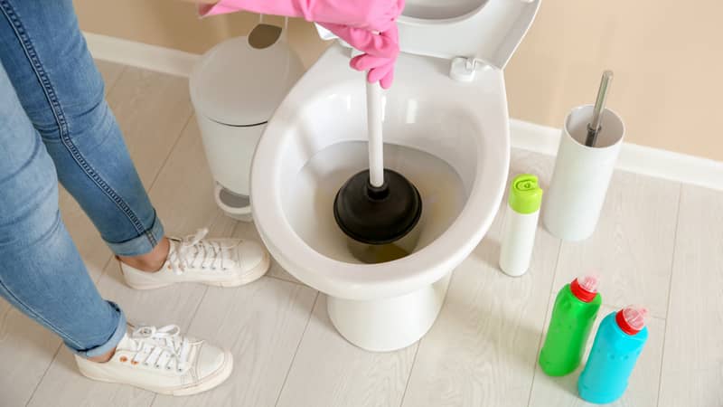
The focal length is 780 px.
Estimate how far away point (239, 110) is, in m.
1.35
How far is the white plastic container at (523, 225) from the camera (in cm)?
133.5
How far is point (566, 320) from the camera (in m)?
1.22
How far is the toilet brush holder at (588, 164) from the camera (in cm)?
136.3
